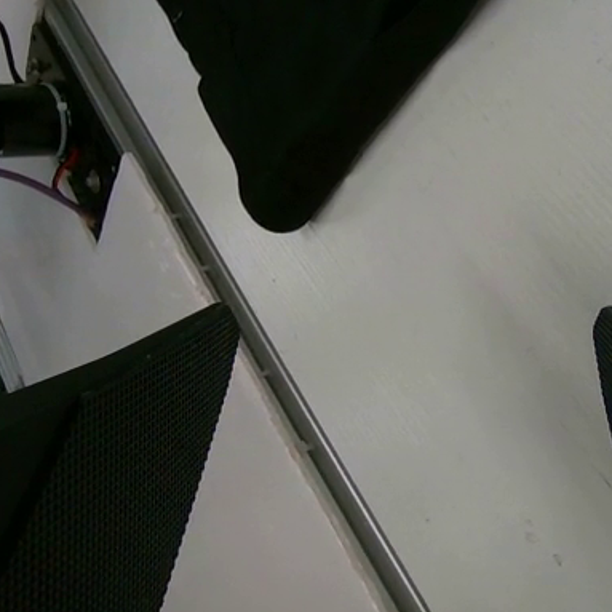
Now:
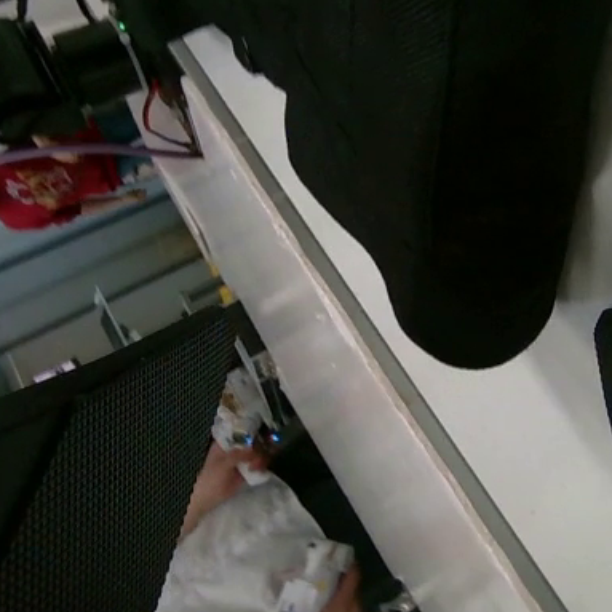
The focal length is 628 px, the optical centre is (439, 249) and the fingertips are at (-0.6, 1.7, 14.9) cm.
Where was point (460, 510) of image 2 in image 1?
[330, 528]
